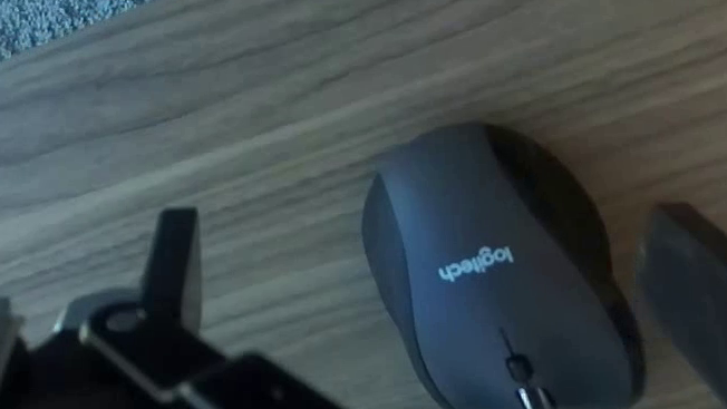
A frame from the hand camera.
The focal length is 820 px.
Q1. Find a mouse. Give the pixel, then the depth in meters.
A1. 480,284, 0.233 metres

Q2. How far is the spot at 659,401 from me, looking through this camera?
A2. The spot at 659,401 lies at roughly 0.280 metres from the camera.

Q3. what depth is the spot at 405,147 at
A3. The range from the camera to the spot at 405,147 is 0.248 metres.

